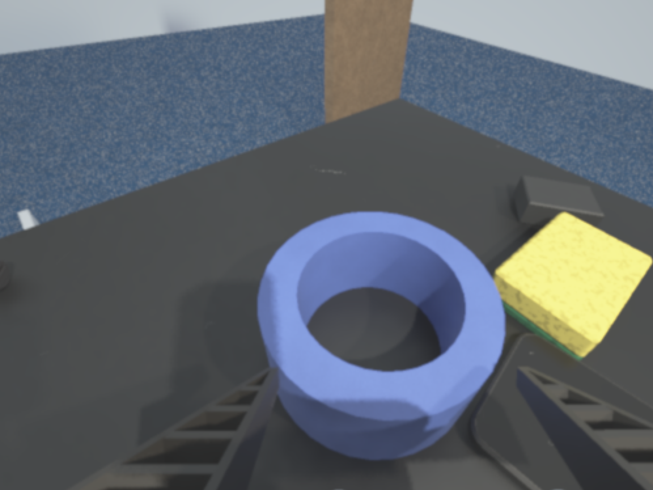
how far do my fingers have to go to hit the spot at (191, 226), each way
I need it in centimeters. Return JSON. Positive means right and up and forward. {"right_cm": -13.4, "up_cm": 3.3, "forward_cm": 13.4}
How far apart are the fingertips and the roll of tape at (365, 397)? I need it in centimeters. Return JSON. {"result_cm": 1.4}
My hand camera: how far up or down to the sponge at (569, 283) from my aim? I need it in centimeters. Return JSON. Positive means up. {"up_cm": 0.8}
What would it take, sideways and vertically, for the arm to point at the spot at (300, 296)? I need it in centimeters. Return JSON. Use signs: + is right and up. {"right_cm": -4.2, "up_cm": 1.2}
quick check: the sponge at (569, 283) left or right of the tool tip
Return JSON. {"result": "right"}
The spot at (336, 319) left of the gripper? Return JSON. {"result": true}
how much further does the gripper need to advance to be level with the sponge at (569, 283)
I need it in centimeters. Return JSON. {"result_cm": 7.8}
